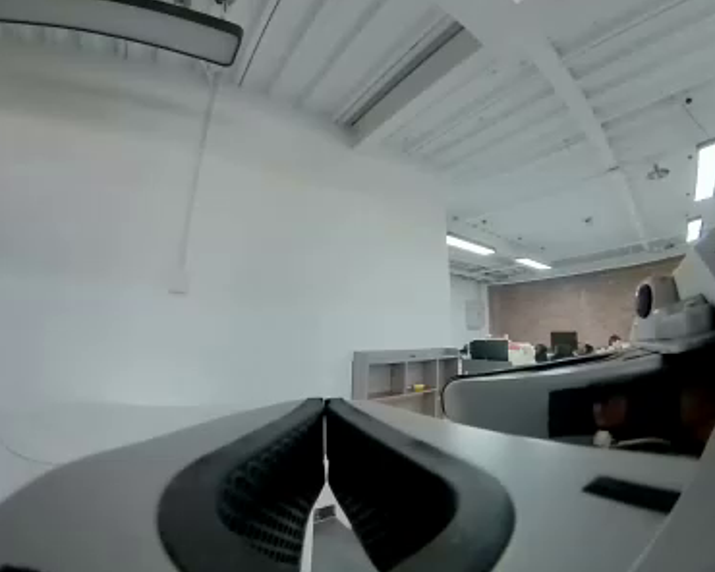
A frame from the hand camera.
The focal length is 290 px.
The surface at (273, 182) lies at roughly 148.6 cm from the camera.
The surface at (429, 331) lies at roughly 205.2 cm from the camera.
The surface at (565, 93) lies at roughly 121.1 cm from the camera.
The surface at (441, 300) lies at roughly 215.8 cm from the camera.
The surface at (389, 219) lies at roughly 195.1 cm from the camera.
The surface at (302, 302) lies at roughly 151.5 cm from the camera.
